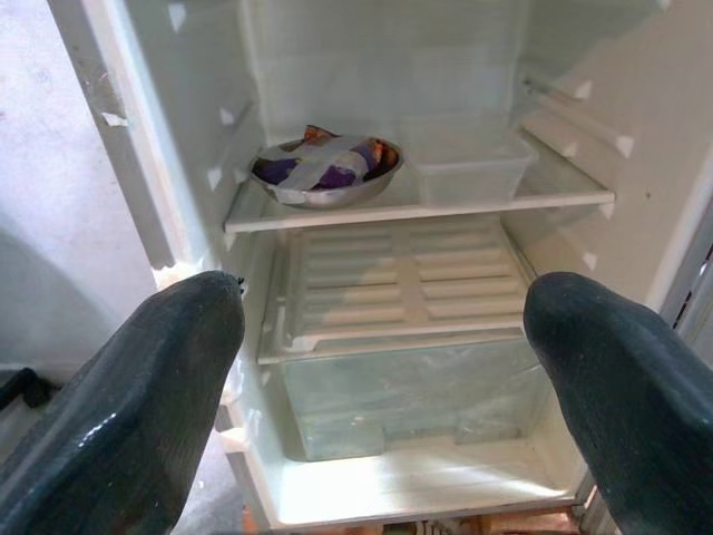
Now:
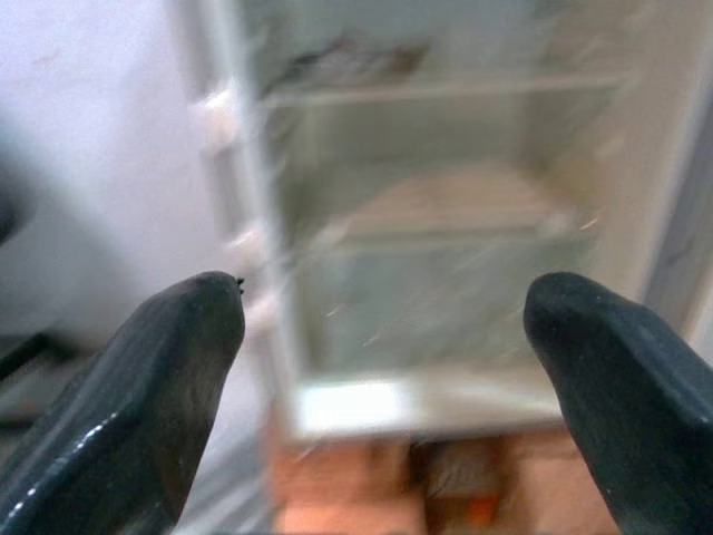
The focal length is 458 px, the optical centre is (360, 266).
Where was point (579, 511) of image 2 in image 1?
out of view
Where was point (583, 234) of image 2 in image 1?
hidden
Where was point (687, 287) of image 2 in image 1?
hidden
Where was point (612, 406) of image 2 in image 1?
on the gripper
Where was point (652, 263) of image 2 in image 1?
hidden
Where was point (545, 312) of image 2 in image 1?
on the gripper
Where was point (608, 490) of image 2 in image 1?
on the gripper
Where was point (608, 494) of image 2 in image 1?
on the gripper
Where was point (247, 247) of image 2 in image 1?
hidden
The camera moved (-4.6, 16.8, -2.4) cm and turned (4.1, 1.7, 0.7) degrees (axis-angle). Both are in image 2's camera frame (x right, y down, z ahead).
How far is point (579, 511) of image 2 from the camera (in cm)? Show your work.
In image 1: out of view, so can't triangulate
Depth ≈ 55.7 cm
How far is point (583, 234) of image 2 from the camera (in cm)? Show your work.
In image 1: hidden, so can't triangulate
Depth ≈ 58.1 cm
